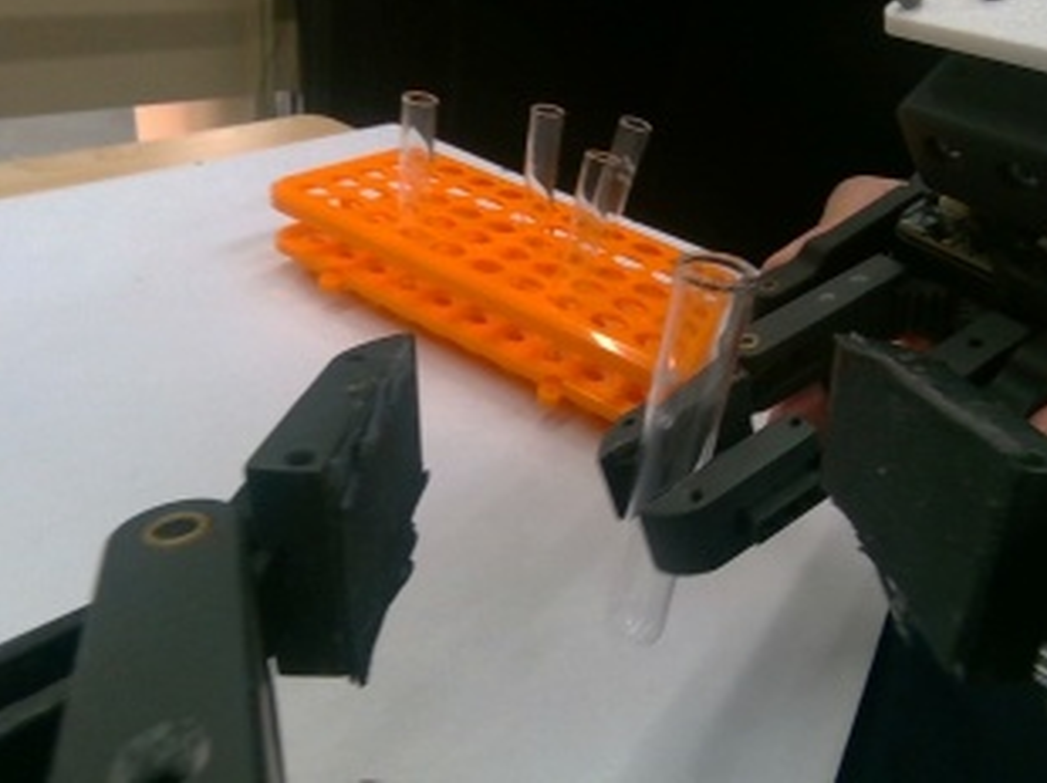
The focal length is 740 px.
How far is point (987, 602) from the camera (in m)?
0.072
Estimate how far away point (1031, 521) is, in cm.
6.9
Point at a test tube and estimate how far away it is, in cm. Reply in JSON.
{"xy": [710, 285], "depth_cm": 14.0}
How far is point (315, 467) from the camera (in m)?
0.072
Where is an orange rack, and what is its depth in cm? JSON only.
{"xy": [467, 261], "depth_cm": 35.1}
